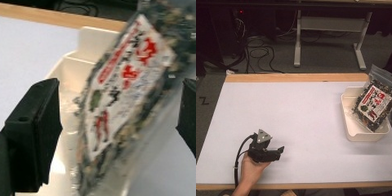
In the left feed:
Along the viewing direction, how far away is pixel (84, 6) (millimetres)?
1857 mm

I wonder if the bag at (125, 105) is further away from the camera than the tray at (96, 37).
Nope

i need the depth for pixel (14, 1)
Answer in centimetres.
172.0 cm

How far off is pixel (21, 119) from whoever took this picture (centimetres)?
7.5 cm

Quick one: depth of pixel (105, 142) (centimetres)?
21.8 cm

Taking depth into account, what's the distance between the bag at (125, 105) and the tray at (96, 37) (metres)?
0.155 m

